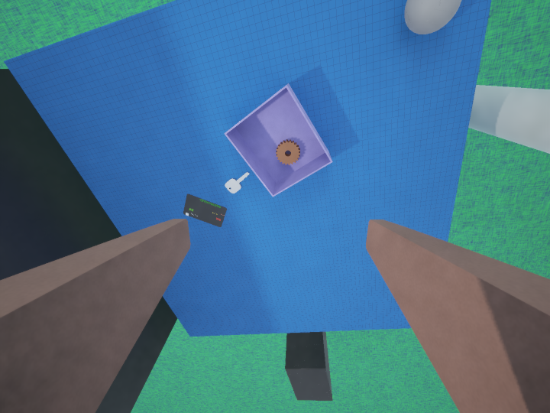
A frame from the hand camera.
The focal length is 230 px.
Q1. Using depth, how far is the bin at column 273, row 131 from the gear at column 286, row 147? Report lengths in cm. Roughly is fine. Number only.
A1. 3

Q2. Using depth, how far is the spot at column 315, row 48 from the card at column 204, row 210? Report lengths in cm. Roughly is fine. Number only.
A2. 35

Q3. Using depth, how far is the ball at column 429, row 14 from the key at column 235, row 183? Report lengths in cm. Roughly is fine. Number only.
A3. 35

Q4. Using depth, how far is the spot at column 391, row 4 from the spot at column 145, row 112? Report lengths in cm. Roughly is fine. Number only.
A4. 40

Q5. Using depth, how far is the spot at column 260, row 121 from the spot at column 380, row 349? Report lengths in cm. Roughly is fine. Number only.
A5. 241

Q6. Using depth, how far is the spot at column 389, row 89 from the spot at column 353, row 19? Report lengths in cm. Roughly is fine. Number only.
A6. 11

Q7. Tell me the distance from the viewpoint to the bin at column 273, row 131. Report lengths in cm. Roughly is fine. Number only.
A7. 38

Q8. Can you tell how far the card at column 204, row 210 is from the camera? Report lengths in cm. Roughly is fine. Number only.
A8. 48

